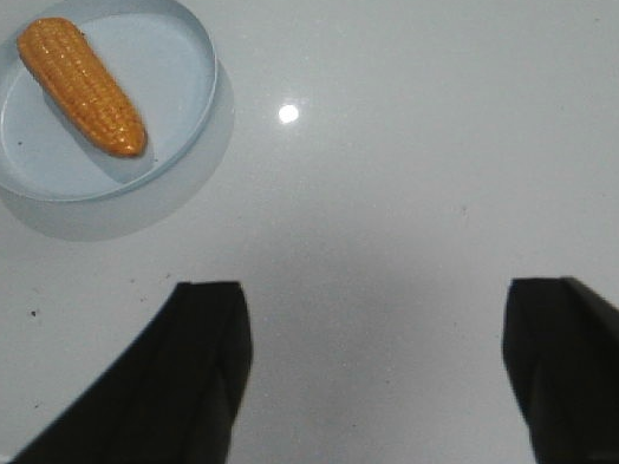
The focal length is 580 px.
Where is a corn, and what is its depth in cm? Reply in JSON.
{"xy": [57, 56], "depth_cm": 41.6}
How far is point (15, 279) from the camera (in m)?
0.392
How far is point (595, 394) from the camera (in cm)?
8.2
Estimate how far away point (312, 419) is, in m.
0.343
